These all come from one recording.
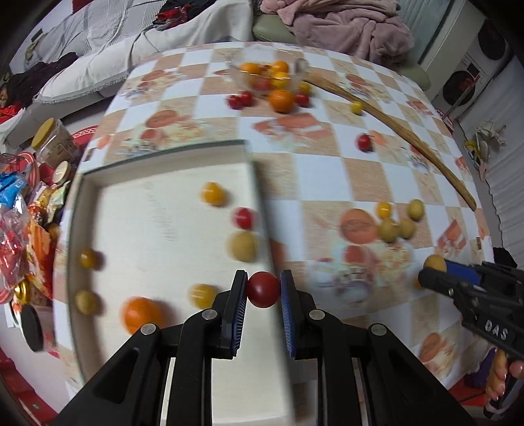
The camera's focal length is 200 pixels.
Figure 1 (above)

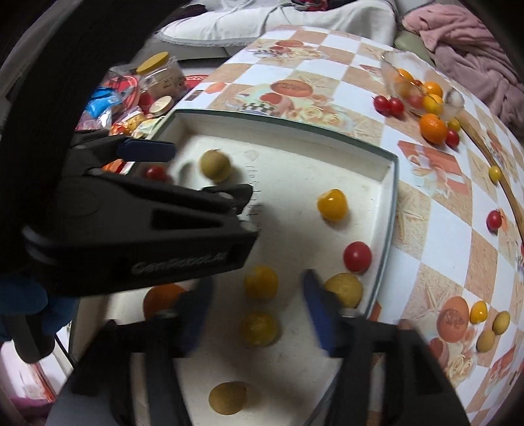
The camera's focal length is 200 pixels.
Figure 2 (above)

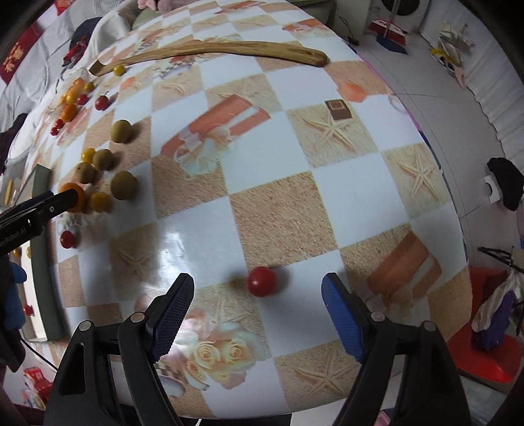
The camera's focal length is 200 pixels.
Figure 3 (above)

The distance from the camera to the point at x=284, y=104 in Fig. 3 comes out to 0.161 m.
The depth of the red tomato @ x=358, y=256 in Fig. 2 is 0.115 m.
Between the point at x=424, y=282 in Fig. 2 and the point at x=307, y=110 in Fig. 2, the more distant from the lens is the point at x=307, y=110 in Fig. 2.
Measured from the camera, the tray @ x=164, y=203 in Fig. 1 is 0.195 m away.
